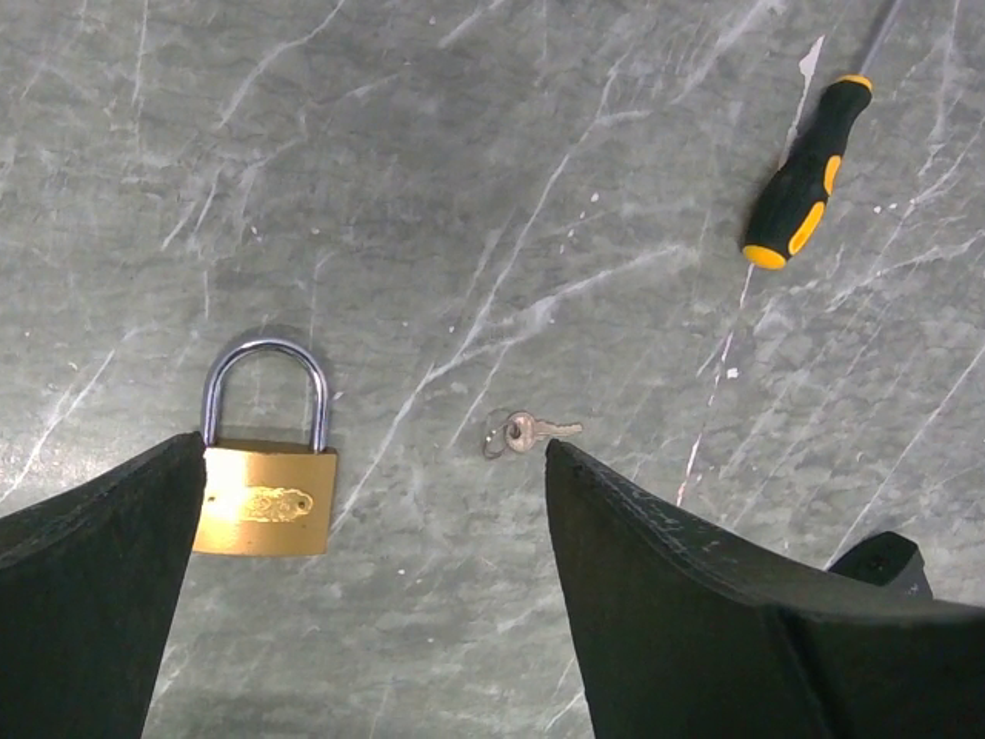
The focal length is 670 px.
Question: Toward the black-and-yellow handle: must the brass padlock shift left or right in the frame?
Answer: Right

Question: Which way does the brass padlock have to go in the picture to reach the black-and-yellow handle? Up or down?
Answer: Up

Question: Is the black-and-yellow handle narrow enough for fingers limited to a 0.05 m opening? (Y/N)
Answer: Y

